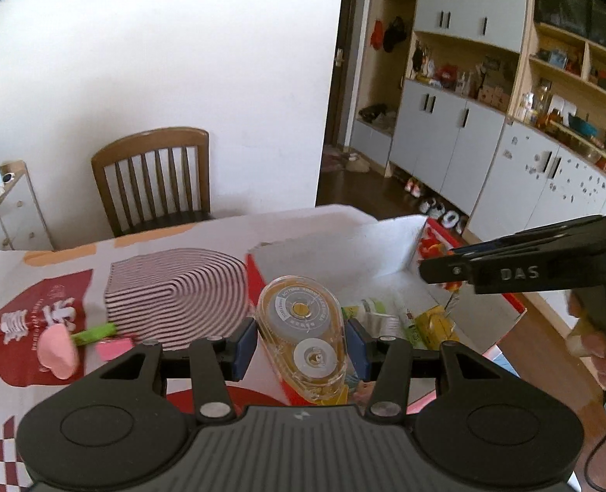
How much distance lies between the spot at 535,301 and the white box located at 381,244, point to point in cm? 180.9 cm
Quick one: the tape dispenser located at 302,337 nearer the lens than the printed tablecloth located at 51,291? yes
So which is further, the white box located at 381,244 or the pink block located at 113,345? the white box
